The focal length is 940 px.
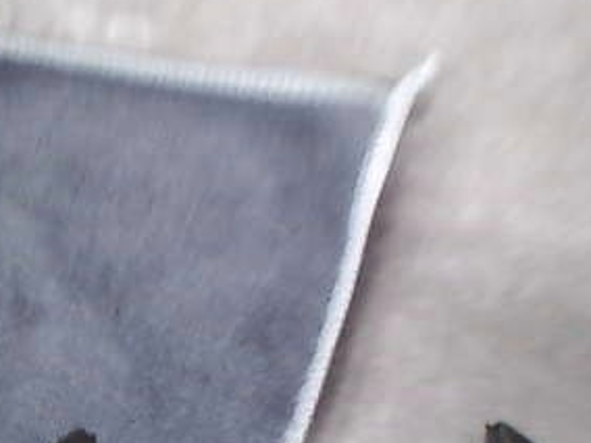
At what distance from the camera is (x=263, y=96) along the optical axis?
289mm

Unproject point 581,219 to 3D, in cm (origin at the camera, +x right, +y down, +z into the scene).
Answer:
(7.0, 0.0, 23.1)

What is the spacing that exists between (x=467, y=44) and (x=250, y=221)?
7.9 centimetres

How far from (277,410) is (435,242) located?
0.061 meters

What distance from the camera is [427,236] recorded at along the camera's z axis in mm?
248

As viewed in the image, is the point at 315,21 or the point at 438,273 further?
the point at 315,21

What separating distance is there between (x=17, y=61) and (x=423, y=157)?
0.554ft

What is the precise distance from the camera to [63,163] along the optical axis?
0.316 m

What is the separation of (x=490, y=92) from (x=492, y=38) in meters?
0.017

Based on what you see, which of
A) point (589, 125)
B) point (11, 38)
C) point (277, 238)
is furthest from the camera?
point (11, 38)

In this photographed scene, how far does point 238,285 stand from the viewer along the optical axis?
0.876ft

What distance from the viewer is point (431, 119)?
261 millimetres

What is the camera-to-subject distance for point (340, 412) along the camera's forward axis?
0.240 metres

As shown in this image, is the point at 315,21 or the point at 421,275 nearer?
the point at 421,275

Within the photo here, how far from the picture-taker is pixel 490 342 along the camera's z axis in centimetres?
22.9

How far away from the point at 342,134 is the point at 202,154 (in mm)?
47

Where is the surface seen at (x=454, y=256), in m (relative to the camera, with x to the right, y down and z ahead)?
(0.041, 0.009, 0.242)

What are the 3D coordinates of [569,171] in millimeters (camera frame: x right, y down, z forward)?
(69, -13, 237)

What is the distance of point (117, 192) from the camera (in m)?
0.301

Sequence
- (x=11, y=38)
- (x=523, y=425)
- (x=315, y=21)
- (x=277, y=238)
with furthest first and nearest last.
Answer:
(x=11, y=38), (x=315, y=21), (x=277, y=238), (x=523, y=425)

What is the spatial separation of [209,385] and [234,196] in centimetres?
5.7

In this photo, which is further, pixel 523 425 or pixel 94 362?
pixel 94 362

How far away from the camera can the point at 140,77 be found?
316 millimetres
